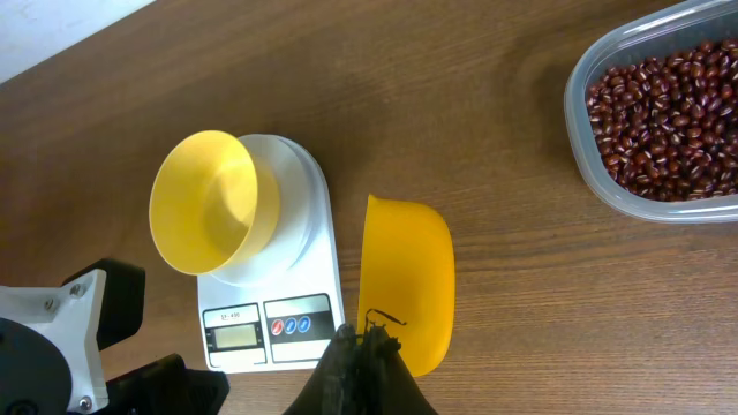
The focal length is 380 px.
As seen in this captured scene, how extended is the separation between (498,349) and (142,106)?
1.656 ft

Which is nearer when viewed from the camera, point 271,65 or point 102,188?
point 271,65

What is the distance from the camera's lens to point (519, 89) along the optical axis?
0.305m

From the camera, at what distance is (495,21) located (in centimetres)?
32.2

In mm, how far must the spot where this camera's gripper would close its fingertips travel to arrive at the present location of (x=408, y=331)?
21

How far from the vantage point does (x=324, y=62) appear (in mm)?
385

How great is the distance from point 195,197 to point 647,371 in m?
0.382

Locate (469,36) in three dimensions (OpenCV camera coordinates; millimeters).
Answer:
(92, -151, 329)

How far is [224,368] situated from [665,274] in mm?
369

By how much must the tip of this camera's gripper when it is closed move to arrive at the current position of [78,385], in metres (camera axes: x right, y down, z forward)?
(-0.135, 0.049, 0.079)

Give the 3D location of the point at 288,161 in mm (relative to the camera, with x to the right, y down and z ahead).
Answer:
(-69, -40, 335)

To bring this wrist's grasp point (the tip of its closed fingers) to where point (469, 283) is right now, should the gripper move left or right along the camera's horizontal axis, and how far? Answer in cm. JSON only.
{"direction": "right", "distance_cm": 8.2}

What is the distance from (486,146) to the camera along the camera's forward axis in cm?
30.8

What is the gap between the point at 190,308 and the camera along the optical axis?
0.401m

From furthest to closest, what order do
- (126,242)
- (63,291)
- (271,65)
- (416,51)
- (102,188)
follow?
(102,188), (126,242), (271,65), (416,51), (63,291)

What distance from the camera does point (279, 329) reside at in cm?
33.4

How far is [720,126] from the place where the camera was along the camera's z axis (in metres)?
0.214

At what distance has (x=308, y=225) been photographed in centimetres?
32.3

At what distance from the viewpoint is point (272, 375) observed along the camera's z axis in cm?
35.0

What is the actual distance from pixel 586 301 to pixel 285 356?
24.6 cm

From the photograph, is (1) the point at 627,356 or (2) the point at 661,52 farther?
(1) the point at 627,356

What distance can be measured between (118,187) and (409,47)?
1.323ft

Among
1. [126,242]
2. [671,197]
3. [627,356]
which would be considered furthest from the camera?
[126,242]

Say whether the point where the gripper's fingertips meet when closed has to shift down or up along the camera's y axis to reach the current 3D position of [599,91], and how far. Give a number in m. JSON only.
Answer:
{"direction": "up", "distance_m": 0.108}

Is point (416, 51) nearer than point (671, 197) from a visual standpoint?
No

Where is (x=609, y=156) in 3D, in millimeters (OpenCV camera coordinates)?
(151, -31, 230)

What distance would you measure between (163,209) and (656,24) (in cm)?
38.1
